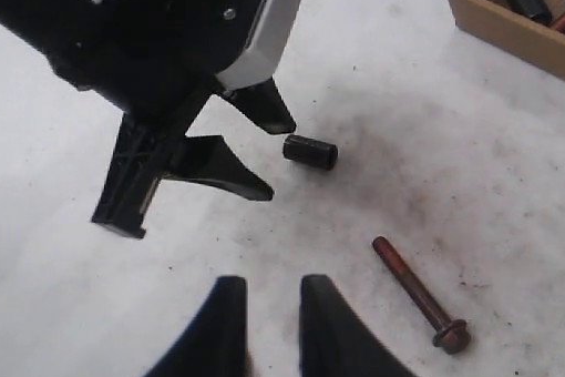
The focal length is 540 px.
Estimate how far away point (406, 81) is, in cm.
37.1
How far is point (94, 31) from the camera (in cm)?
22.5
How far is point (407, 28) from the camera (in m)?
0.390
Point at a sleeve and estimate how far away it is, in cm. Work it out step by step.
Pixel: (310, 153)
Edge pixels: (284, 146), (336, 159)
Size in pixels = √((336 - 284)² + (159 - 146)²) = 54 px
True size ≈ 3.7 cm
Depth = focal length × true size / size in pixels = 540 × 3.7 / 54 = 37.0 cm
